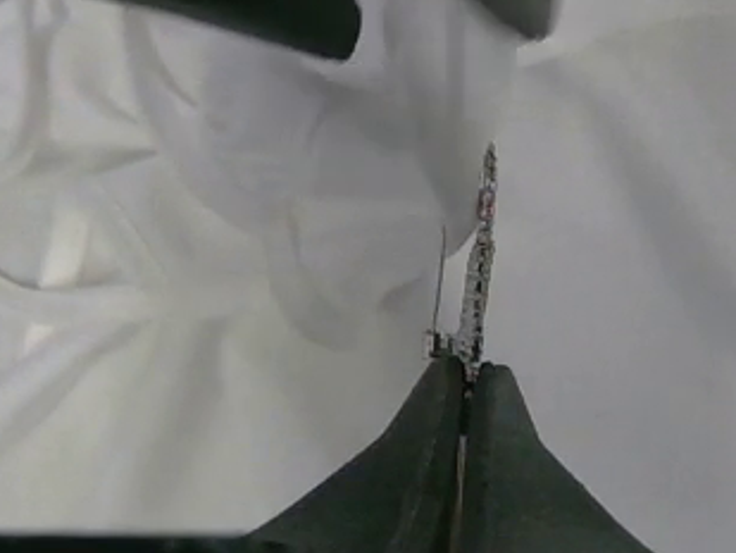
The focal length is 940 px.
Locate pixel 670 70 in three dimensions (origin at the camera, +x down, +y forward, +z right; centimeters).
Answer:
(-4.6, 20.2, 6.8)

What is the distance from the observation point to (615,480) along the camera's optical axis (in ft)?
0.664

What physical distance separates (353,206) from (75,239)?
0.233ft

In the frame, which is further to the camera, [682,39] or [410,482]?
[682,39]

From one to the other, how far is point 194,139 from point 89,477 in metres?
0.083

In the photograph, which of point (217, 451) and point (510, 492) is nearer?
point (510, 492)

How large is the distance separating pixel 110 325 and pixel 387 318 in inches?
2.68

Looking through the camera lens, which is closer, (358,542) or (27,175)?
(358,542)

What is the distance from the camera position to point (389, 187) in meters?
0.217

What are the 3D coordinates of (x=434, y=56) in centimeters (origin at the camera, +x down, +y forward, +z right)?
(-5.1, 21.5, 1.6)

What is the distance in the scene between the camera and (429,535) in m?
0.081

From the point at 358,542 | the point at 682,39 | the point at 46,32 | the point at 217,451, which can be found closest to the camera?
the point at 358,542

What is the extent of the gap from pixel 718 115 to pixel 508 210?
5.2 centimetres

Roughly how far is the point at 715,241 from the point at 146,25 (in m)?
0.146

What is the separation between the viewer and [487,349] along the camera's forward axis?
21.2cm

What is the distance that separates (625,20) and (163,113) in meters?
0.112

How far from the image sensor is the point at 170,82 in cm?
23.5

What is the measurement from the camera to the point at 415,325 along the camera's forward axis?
0.711ft

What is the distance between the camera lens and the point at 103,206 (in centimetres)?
23.8

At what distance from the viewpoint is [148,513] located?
22.8 cm

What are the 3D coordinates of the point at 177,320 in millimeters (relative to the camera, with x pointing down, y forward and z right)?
(11, 231, -44)

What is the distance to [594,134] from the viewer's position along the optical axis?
207mm

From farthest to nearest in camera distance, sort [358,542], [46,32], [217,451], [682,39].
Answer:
[46,32]
[217,451]
[682,39]
[358,542]
